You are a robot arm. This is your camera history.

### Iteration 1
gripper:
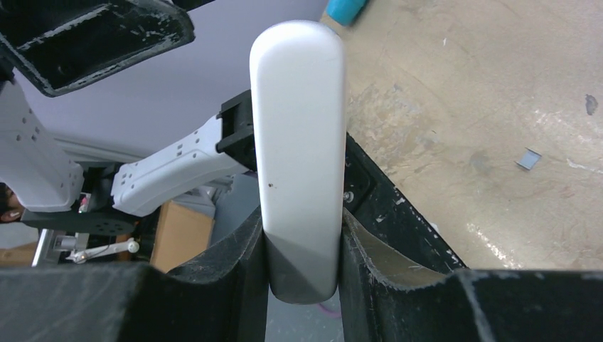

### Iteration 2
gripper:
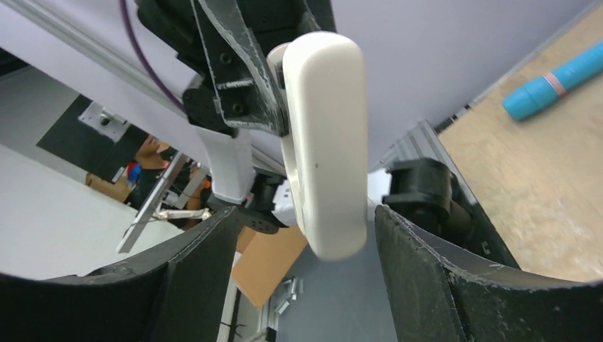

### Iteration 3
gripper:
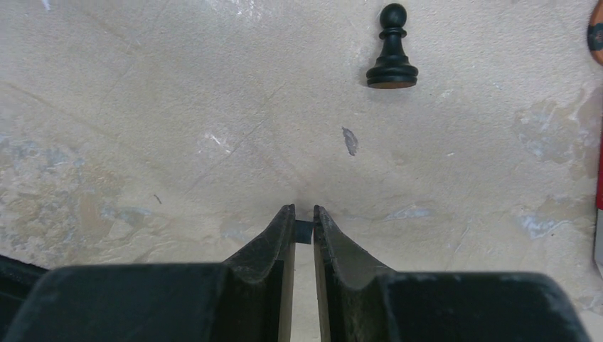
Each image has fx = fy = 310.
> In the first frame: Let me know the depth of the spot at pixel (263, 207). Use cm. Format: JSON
{"result_cm": 10.3}
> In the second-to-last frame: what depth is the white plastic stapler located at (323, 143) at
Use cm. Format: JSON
{"result_cm": 11.8}
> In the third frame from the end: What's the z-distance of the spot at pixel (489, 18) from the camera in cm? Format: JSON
{"result_cm": 27.2}
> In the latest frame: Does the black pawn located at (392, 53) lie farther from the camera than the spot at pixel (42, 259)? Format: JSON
{"result": false}
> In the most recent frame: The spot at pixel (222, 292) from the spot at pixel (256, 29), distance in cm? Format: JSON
{"result_cm": 12.5}
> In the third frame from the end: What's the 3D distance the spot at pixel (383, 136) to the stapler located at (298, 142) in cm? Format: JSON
{"result_cm": 28.2}
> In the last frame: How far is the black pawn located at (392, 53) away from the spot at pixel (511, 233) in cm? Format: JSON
{"result_cm": 11.9}
